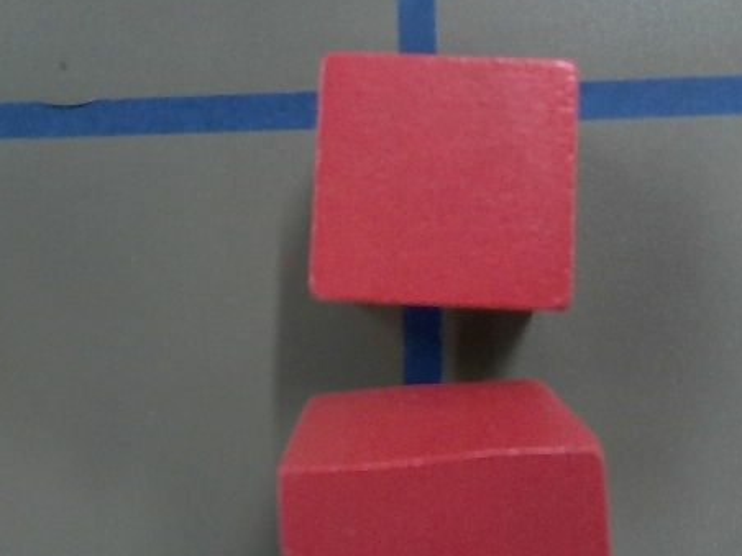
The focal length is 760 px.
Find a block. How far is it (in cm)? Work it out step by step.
Position in the image: (444, 507)
Edges: (280, 519), (607, 505)
Apparent size = sqrt((607 - 280)^2 + (519 - 505)^2) = 327 px
Physical size: about 5.2 cm
Distance = focal length * physical size / apparent size = 760 * 5.2 / 327 = 12.1 cm
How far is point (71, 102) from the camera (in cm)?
20.8
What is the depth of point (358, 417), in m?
0.147
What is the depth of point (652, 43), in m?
0.196
